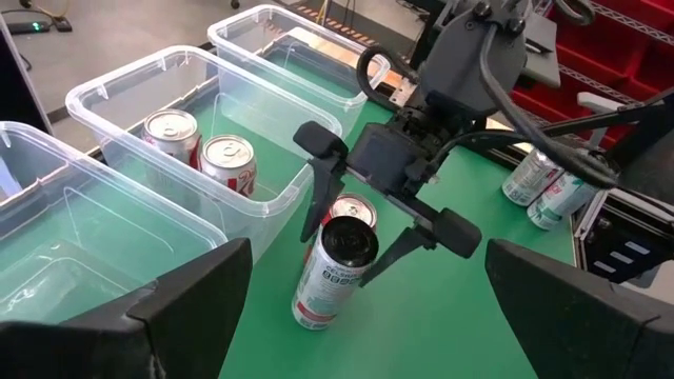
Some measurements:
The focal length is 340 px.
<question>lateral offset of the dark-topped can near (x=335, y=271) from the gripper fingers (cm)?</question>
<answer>left by 1.5</answer>
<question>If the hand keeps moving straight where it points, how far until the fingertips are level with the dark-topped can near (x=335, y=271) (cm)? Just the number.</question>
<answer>16.1</answer>
